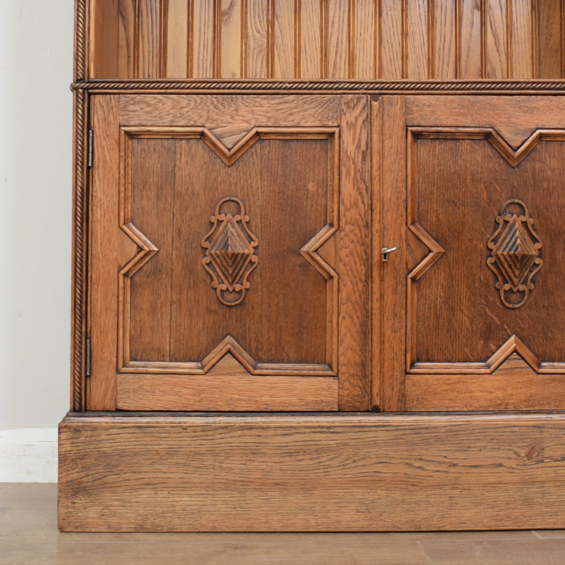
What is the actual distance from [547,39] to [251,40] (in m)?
0.85

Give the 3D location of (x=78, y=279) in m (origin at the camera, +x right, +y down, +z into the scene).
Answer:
(-0.47, -0.01, 1.09)

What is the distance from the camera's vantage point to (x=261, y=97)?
3.63 ft

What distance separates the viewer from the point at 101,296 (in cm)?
110

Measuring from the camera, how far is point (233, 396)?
3.61ft

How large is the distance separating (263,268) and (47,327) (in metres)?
0.75

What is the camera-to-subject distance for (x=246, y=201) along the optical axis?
1.11 metres

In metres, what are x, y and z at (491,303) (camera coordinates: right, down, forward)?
(0.49, 0.05, 1.12)

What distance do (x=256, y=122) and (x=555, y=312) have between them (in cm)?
83

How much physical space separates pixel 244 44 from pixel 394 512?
1284 millimetres

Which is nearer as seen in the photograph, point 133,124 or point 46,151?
point 133,124

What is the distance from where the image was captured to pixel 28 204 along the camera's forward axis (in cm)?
143

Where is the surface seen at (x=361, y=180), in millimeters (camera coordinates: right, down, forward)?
(182, -235, 1106)

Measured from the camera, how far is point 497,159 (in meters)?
1.12

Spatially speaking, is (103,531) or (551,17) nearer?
(103,531)

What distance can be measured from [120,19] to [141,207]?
62 cm

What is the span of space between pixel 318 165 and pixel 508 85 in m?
0.47

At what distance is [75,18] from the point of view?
1.09 meters

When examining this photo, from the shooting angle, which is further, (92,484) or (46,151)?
(46,151)

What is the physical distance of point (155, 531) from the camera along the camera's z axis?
1.05 metres

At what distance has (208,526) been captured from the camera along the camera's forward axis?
41.7 inches
